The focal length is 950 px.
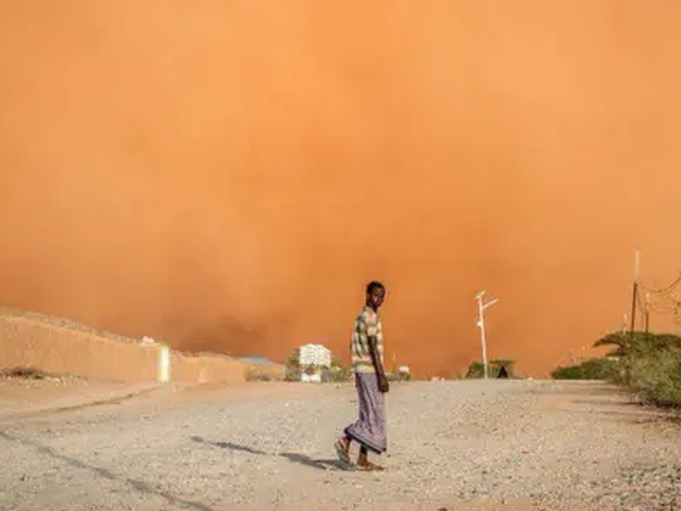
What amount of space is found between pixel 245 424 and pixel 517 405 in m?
7.87

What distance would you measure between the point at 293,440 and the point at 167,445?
2036 millimetres

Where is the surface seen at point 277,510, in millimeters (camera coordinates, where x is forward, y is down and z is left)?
(8996, 2403, 593)

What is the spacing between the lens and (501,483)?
10395 mm

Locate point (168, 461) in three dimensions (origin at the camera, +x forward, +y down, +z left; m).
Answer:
(12.86, 2.77, 2.31)

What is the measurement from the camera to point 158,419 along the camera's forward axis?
20404 millimetres

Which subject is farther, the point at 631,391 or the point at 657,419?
the point at 631,391

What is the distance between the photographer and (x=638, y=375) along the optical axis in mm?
26729

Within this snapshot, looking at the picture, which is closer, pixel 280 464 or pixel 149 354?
pixel 280 464

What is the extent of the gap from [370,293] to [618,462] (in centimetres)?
384

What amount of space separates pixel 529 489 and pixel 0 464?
7.00 metres

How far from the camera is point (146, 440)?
1579cm

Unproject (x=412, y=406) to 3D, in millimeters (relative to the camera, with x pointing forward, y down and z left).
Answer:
(23335, 3727, -1771)

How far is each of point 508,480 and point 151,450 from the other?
19.4 ft

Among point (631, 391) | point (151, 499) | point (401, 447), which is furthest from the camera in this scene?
point (631, 391)

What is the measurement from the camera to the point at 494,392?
28859 millimetres

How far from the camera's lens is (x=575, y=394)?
92.4ft

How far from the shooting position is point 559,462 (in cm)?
1218

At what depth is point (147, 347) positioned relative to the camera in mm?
53523

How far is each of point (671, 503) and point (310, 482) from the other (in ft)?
13.1

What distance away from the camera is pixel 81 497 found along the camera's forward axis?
9.92m

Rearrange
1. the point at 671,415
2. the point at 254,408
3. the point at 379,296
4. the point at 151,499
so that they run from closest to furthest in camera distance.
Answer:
the point at 151,499 → the point at 379,296 → the point at 671,415 → the point at 254,408

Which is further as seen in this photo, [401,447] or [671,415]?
[671,415]
